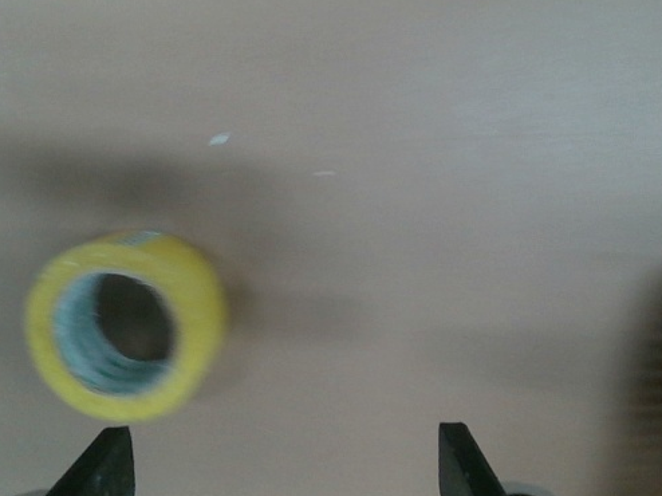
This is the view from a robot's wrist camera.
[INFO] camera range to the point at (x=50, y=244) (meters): 0.337
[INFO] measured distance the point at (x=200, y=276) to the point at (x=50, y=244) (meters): 0.110
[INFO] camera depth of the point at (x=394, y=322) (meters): 0.335
